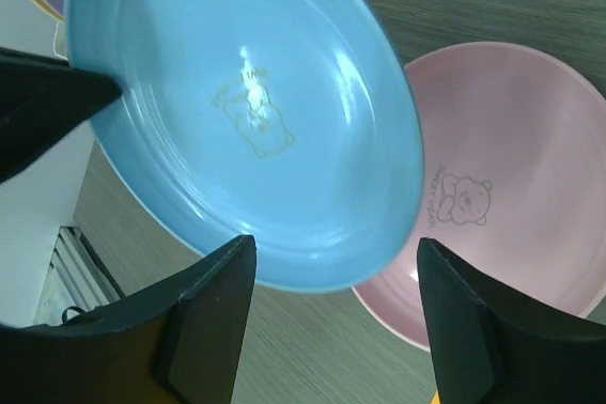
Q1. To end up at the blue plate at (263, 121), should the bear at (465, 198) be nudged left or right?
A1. left

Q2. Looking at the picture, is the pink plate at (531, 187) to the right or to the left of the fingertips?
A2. right

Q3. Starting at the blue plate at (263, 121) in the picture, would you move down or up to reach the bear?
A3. down

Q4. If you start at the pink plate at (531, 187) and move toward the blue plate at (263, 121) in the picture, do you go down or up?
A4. up

